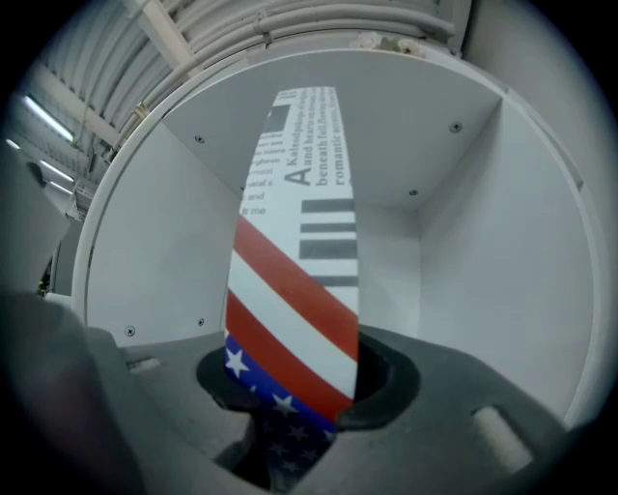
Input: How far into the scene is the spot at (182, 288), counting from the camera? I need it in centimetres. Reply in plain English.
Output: The camera sees the spot at (182, 288) at a depth of 18.5 centimetres.
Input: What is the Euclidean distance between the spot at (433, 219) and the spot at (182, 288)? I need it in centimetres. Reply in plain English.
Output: The real-world distance between the spot at (433, 219) and the spot at (182, 288) is approximately 43.5 centimetres.
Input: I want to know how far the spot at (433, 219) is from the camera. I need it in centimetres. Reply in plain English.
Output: The camera sees the spot at (433, 219) at a depth of 20.8 centimetres.
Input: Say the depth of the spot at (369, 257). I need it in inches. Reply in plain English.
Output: The camera is separated from the spot at (369, 257) by 10.1 inches.
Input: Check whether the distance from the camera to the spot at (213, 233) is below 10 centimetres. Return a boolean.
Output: False
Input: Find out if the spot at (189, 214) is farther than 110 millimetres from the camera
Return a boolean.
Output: True
